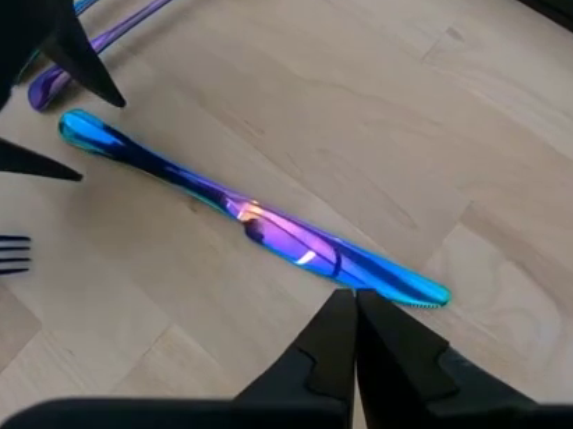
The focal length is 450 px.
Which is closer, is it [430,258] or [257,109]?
[430,258]

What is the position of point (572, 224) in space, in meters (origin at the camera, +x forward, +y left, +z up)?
(0.200, -0.132, -0.005)

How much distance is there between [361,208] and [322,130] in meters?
0.047

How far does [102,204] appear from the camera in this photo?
0.245 meters

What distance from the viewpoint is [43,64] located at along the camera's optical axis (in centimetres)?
27.5

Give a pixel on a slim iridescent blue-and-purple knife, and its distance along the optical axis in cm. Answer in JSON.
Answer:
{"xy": [254, 230], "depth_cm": 22.4}

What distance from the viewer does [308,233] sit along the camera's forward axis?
218 millimetres

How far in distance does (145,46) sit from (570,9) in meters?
0.233

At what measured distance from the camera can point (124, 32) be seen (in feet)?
0.894

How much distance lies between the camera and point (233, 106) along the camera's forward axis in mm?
248

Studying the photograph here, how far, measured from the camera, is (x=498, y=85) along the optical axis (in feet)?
0.744

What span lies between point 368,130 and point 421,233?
0.060m

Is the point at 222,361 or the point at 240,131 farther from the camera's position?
the point at 240,131

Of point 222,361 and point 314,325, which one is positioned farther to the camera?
point 222,361

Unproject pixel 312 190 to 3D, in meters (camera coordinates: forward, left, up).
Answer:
(0.227, -0.014, 0.012)

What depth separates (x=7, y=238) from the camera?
24.5 cm

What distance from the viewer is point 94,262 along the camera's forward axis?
23.6cm

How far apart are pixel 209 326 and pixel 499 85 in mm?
189
